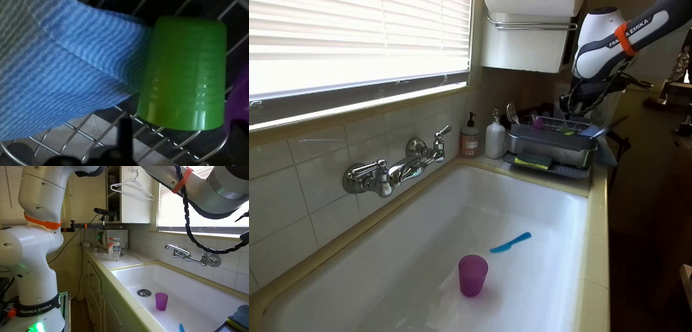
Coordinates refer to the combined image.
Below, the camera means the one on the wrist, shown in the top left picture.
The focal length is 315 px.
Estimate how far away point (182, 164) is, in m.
0.422
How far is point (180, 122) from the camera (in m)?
0.219
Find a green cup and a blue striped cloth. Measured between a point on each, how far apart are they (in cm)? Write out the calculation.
Green cup: pixel (184, 75), depth ≈ 21.8 cm
Blue striped cloth: pixel (68, 46), depth ≈ 23.8 cm
Offset across the image ≈ 8.7 cm
Depth offset = 23.8 - 21.8 = 2.0 cm
Distance = √(offset across the image² + depth offset²) = √(8.7² + 2.0²) = 8.9 cm
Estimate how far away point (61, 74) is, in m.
0.263
